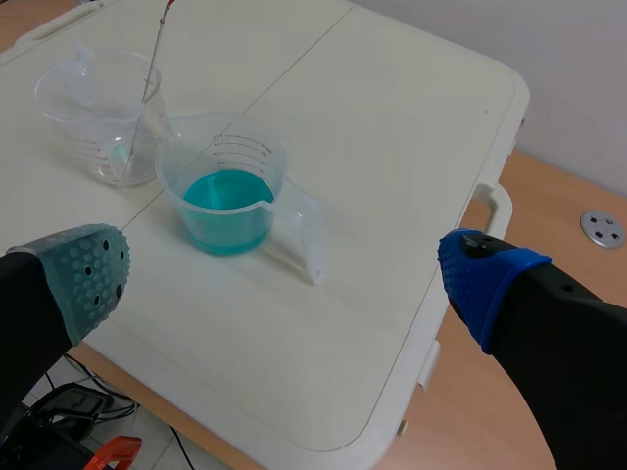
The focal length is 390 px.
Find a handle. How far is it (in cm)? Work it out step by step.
Position in the image: (495, 196)
Edge pixels: (486, 183), (504, 235)
Size in the image = √((504 − 486)² + (235 − 183)²) = 55 px
Actual size ≈ 5.9 cm
Distance = focal length × actual size / size in the image = 390 × 5.9 / 55 = 41.8 cm
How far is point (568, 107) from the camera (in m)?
0.647
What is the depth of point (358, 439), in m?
0.275
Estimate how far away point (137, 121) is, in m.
0.303
